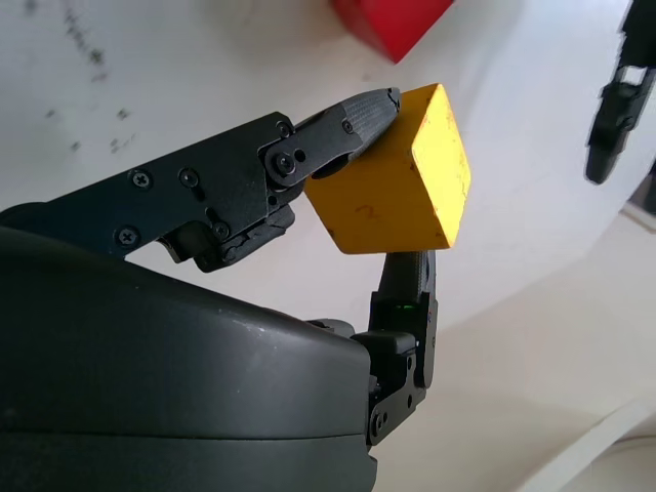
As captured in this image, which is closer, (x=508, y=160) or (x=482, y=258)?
(x=508, y=160)

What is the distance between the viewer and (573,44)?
0.350 meters

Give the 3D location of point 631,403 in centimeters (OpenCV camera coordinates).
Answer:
(41.5, 22.0, 56.1)

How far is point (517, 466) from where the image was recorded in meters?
0.570

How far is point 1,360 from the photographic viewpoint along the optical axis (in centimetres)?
4.4

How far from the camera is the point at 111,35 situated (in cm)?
18.2

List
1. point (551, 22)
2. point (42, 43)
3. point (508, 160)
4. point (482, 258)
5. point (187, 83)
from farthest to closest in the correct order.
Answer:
1. point (482, 258)
2. point (508, 160)
3. point (551, 22)
4. point (187, 83)
5. point (42, 43)

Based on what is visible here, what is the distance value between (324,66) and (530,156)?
290mm

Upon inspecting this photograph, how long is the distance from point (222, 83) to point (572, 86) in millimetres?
345

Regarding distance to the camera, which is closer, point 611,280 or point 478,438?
point 478,438

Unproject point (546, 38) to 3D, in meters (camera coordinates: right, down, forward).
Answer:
(0.173, -0.172, 0.329)

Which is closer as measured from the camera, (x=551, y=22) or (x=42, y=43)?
(x=42, y=43)

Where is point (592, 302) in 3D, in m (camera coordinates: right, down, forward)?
(0.477, 0.104, 0.743)

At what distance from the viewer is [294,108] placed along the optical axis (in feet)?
0.835

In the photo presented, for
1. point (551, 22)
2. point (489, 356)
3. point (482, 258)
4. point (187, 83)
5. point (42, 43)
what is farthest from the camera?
point (489, 356)

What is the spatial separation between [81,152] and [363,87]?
0.174m

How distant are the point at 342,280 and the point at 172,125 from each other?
23.5 cm

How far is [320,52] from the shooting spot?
0.240m

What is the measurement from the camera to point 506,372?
2.150 ft

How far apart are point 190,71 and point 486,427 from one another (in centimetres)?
61.4

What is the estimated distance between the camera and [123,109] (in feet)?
0.670

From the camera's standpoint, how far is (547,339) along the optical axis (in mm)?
694

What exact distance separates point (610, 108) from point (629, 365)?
568 millimetres
